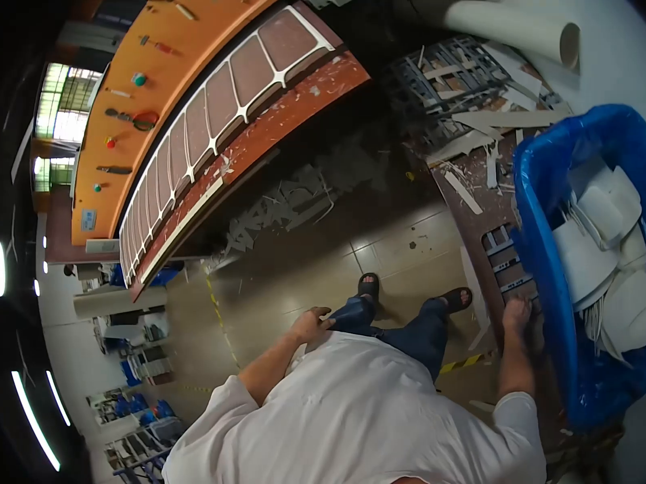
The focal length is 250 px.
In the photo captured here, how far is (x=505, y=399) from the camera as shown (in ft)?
0.815

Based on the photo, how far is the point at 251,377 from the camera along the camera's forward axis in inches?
15.12

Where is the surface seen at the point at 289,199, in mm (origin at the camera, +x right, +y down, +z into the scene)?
(-236, -296, 1695)

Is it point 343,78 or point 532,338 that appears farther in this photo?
point 532,338

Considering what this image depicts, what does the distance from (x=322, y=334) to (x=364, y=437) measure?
16.69 inches

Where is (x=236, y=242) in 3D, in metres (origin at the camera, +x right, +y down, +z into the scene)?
(-0.743, 0.003, 2.046)

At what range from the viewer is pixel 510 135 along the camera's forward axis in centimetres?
58.7

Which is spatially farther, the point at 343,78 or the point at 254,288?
the point at 254,288

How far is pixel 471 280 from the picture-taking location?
109.1 cm

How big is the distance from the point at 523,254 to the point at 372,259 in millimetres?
928

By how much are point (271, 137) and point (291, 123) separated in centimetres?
5.7

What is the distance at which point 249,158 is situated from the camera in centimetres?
54.4

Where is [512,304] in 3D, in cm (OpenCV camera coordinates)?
(49.4, 16.0, 49.5)

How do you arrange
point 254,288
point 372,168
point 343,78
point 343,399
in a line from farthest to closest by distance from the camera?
point 254,288, point 372,168, point 343,78, point 343,399

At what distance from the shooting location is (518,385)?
279mm

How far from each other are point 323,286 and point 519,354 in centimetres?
135.5

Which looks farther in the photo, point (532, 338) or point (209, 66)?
point (209, 66)

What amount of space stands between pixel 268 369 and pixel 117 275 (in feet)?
6.745

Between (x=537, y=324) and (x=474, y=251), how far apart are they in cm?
34.0

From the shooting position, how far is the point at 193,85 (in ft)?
2.080

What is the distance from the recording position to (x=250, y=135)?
1.803 feet

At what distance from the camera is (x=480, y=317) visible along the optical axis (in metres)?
1.045

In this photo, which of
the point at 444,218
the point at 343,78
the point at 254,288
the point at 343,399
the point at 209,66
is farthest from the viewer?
the point at 254,288
